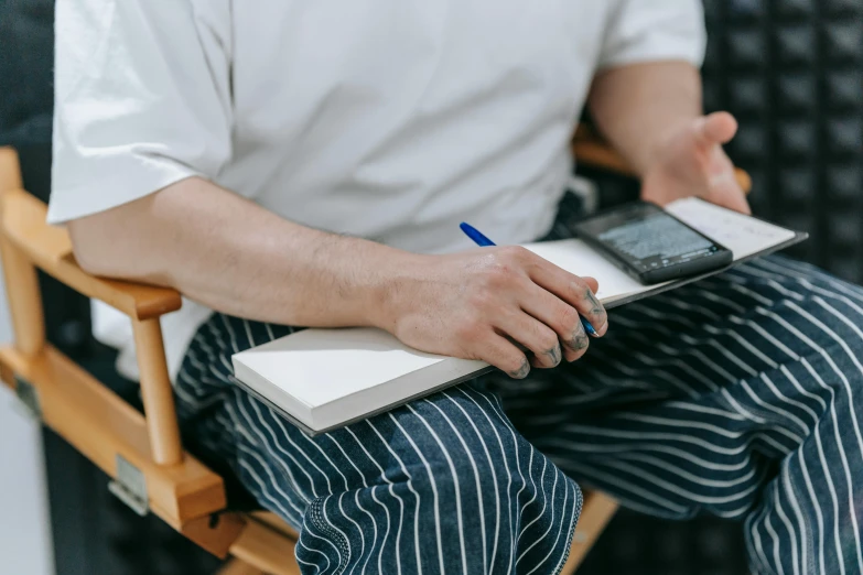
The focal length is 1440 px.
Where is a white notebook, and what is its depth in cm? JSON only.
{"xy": [409, 375], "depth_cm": 91.1}
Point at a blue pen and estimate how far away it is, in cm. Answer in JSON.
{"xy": [489, 242], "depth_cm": 99.8}
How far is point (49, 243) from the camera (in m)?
1.095
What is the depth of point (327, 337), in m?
0.968
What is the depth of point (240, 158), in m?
1.084
